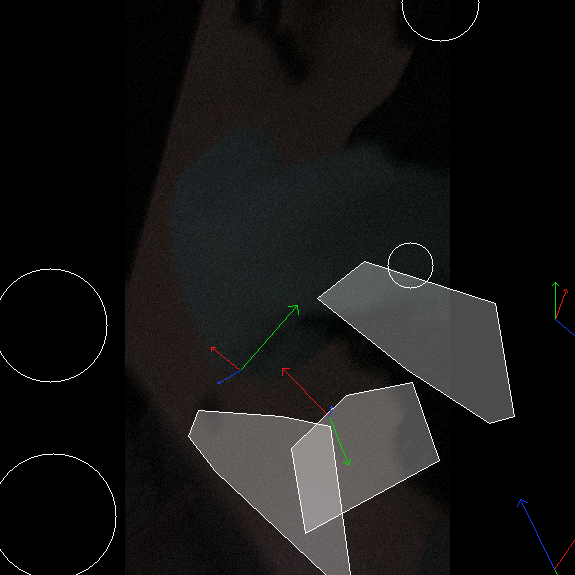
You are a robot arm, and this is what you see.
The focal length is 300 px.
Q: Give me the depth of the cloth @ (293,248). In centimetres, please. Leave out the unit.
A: 7.0
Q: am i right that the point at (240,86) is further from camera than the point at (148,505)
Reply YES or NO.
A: NO
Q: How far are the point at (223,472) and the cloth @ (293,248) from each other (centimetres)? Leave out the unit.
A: 39.3
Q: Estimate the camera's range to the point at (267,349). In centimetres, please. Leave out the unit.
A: 9.7
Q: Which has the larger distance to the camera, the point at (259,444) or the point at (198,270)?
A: point at (259,444)
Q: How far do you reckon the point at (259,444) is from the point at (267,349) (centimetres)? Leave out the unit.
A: 28.1
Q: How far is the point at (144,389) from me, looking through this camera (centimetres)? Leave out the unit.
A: 46.3
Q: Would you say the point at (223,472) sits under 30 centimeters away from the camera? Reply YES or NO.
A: NO
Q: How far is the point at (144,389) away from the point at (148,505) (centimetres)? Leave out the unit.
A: 180.3
